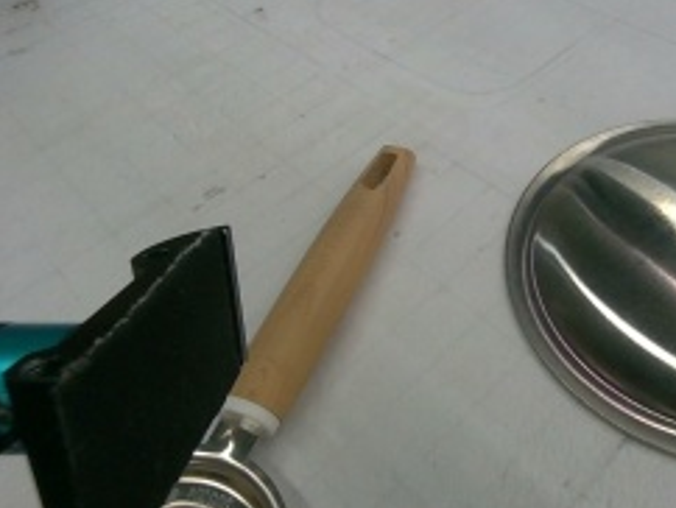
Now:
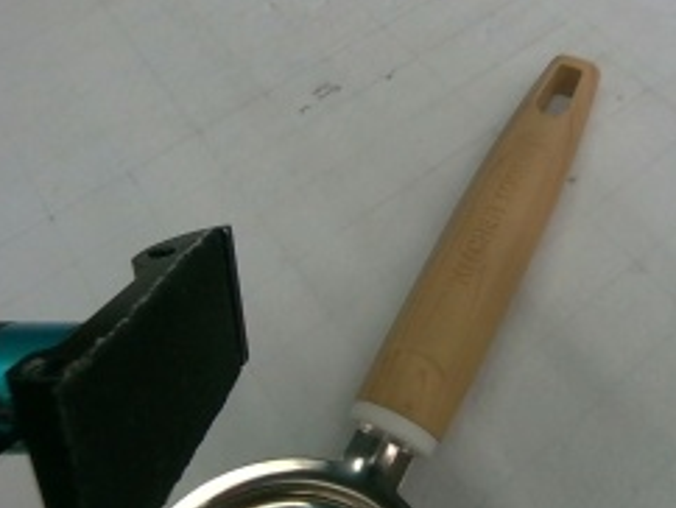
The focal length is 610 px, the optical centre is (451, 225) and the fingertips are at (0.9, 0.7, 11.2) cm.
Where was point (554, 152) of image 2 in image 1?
[372, 212]
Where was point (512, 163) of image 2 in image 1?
[339, 223]
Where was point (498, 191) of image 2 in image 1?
[327, 243]
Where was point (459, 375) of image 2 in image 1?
[295, 371]
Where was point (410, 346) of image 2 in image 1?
[256, 353]
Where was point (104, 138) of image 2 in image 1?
[39, 246]
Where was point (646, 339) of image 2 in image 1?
[447, 338]
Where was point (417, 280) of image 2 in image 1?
[268, 312]
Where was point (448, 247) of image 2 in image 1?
[290, 285]
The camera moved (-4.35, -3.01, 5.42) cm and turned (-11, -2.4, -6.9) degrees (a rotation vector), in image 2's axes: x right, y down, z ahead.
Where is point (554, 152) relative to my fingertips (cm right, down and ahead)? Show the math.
Match in image 1: (372, 212)
Lens distortion: small
With the camera's turn undone = (372, 212) rotated by (11, 2.4, 6.9) degrees = (406, 85)
Disparity in x = 406 − 554 = -148 px
Pixels from centre = 406 − 451 = -45 px
Depth = (focal length × move right − pixels from centre × move ahead) ÷ disparity = (610 × (-4.35) − (-45) × 5.42) ÷ (-148) = (-2653.5 − (-243.9)) ÷ (-148) = -2409.6 ÷ (-148) = 16.3 cm
Right of the camera = (x − centre x) × depth ÷ focal length = (554 − 451) × 16.3 ÷ 610 = 2.8 cm
Down from the camera = (y − centre y) × depth ÷ focal length = (152 − 225) × 16.3 ÷ 610 = -2.0 cm
Offset = (right, down, depth) − fingertips = (2.8, -2.0, 16.3) − (0.9, 0.7, 11.2) = (1.9, -2.7, 5.1) cm
Between the fingers? no
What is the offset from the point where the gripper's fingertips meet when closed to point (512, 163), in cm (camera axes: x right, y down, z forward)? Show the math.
Match in image 1: (339, 223)
Lens distortion: small
With the camera's turn undone = (339, 223) rotated by (11, 2.4, 6.9) degrees = (371, 93)
Disparity in x = 371 − 512 = -141 px
Pixels from centre = 371 − 451 = -80 px
Depth = (focal length × move right − pixels from centre × move ahead) ÷ disparity = (610 × (-4.35) − (-80) × 5.42) ÷ (-141) = (-2653.5 − (-433.6)) ÷ (-141) = -2219.9 ÷ (-141) = 15.7 cm
Right of the camera = (x − centre x) × depth ÷ focal length = (512 − 451) × 15.7 ÷ 610 = 1.6 cm
Down from the camera = (y − centre y) × depth ÷ focal length = (163 − 225) × 15.7 ÷ 610 = -1.6 cm
Offset = (right, down, depth) − fingertips = (1.6, -1.6, 15.7) − (0.9, 0.7, 11.2) = (0.7, -2.3, 4.5) cm
Between the fingers? no
